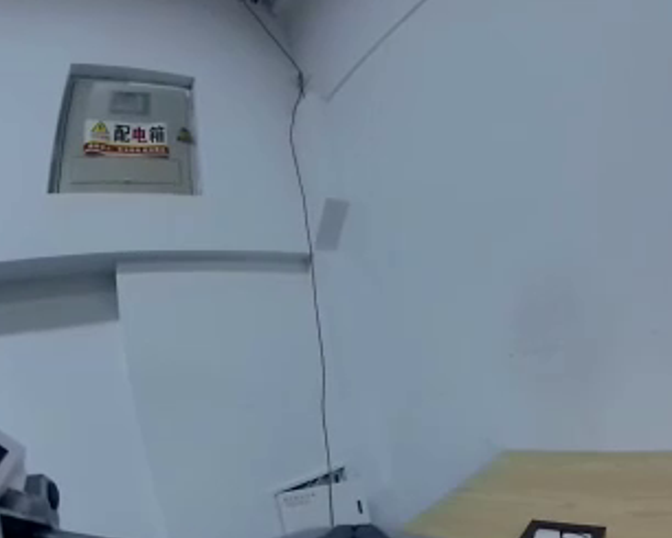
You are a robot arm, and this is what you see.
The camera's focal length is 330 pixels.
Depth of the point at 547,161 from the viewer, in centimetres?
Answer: About 69.3 cm
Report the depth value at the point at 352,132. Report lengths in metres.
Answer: About 1.247 m
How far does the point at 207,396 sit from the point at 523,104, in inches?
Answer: About 44.9 in
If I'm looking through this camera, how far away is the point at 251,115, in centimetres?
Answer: About 131.3 cm
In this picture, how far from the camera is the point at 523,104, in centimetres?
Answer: About 74.3 cm
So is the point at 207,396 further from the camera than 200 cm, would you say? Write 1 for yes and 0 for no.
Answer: 0
